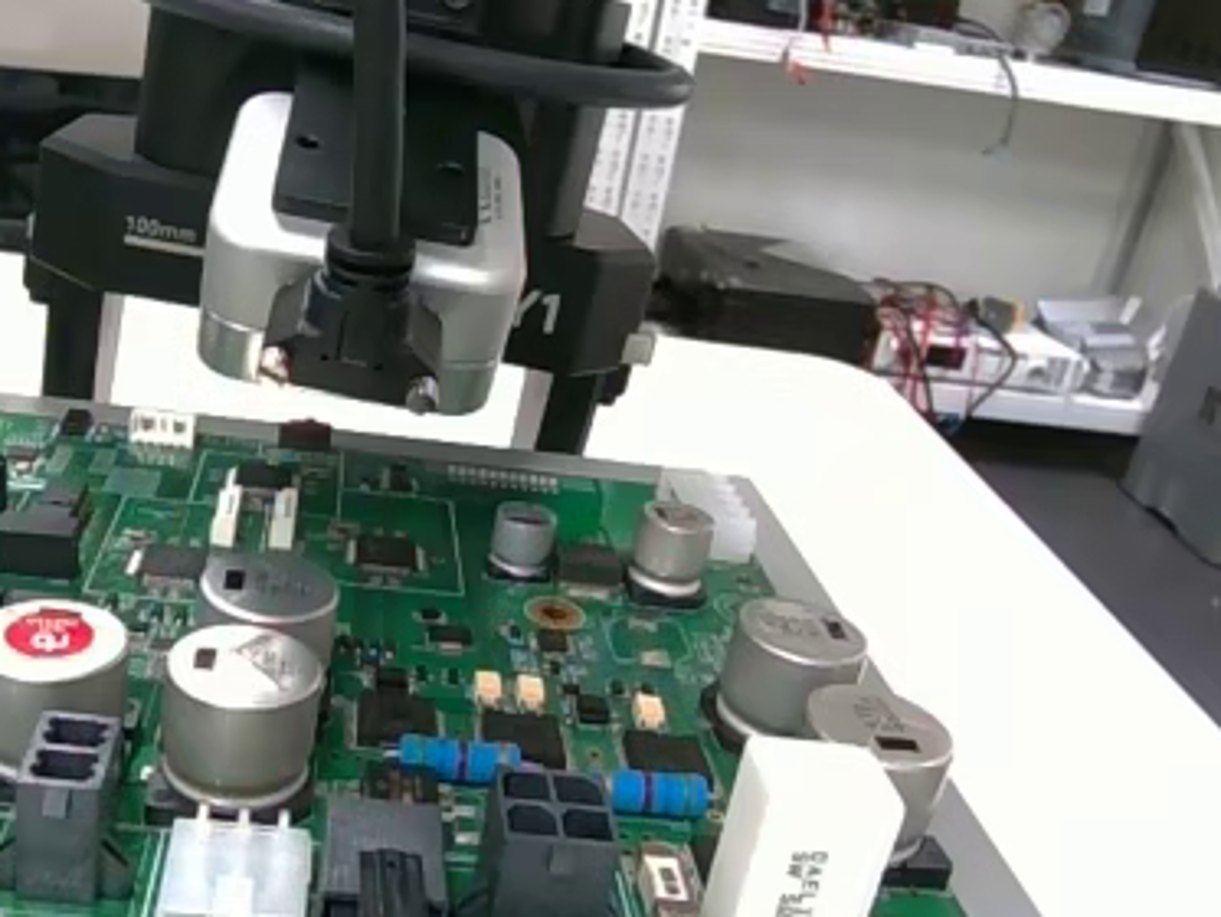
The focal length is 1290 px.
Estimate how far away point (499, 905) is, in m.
0.12
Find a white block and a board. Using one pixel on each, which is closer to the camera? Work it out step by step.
White block: pixel (797, 866), depth ≈ 11.8 cm
Board: pixel (450, 515), depth ≈ 22.8 cm
Depths: 11.8 < 22.8
Closer: white block
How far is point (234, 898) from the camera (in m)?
0.12
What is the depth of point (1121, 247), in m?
2.77
